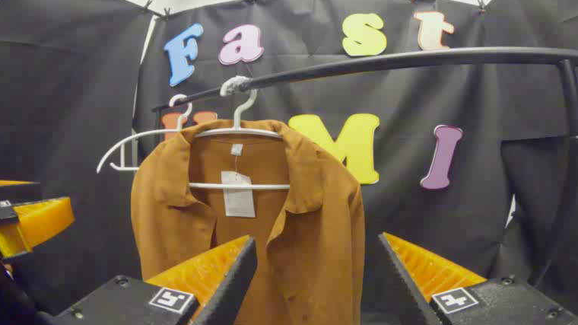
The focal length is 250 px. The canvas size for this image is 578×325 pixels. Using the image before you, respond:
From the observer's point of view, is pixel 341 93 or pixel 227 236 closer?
pixel 227 236

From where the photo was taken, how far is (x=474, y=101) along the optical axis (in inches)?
32.15

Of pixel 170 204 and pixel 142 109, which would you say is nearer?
pixel 170 204

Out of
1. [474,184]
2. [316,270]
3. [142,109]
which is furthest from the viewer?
[142,109]

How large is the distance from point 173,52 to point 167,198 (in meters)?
0.978

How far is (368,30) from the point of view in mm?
892

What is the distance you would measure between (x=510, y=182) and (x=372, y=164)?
71.6 centimetres

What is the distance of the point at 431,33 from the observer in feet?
2.782

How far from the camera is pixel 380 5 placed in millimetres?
875

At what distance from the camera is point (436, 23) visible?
0.839 metres

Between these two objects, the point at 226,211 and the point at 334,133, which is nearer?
the point at 226,211

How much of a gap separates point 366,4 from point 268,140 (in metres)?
1.027

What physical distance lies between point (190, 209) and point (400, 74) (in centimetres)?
93.5

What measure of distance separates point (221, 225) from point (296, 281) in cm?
16.2

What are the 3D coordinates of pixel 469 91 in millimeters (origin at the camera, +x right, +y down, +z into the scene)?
(792, -343, 815)

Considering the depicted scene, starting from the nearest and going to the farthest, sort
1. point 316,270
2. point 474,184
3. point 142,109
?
point 316,270 → point 474,184 → point 142,109

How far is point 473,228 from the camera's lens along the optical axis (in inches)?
32.82

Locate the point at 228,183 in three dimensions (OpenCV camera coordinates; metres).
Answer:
(-0.098, 0.040, 0.386)

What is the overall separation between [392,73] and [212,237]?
929 millimetres

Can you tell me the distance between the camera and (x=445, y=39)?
0.840 metres

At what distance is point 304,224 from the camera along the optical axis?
368 millimetres

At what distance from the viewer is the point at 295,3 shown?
0.917 metres

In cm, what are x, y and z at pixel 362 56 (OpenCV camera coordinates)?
(30.2, -50.3, 90.1)
